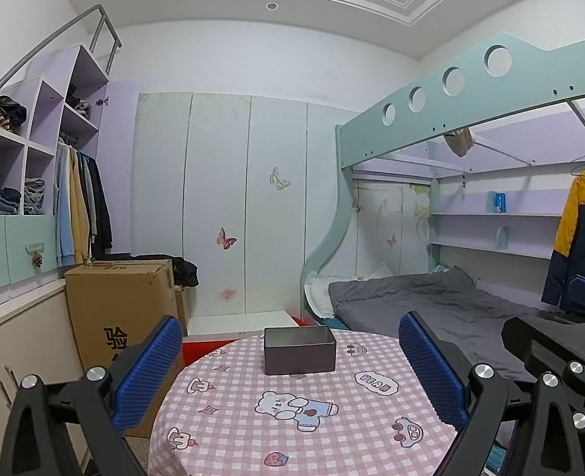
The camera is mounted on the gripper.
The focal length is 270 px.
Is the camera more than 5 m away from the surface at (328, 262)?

no

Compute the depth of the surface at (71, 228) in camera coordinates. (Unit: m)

0.95 m

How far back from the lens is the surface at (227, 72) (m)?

1.62 m

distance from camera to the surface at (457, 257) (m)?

1.91 m

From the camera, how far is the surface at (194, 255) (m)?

1.64 m

